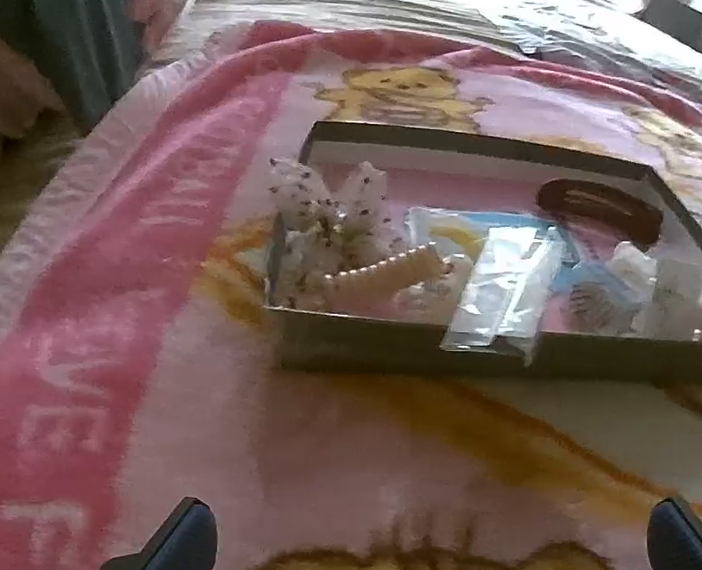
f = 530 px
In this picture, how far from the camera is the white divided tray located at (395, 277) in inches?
not found
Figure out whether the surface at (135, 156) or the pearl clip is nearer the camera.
the pearl clip
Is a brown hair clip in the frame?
yep
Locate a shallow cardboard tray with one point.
(396, 354)
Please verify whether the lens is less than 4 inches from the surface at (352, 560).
nope
